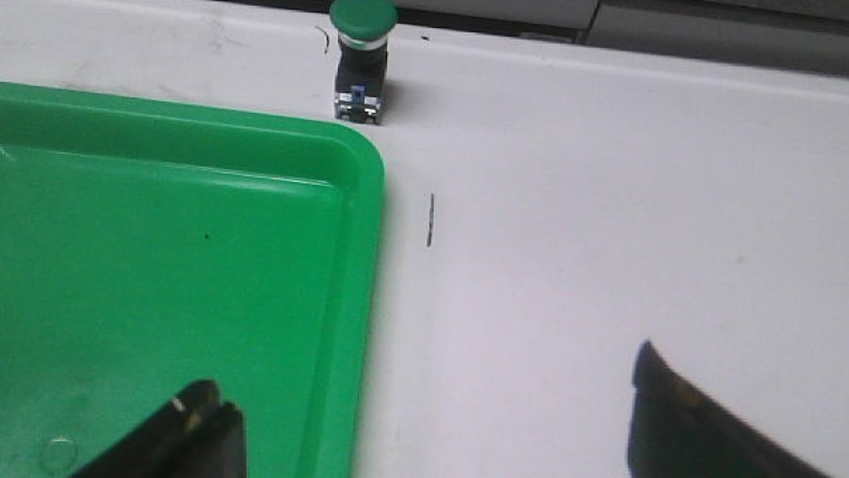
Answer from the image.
The forward offset of the green tray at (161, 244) from the gripper's fingertips along the gripper's axis is twenty-five centimetres.
The forward offset of the green button from the gripper's fingertips along the gripper's axis is thirty-one centimetres.
Compared with the fingertips, the green button sits off to the side by four centimetres left.
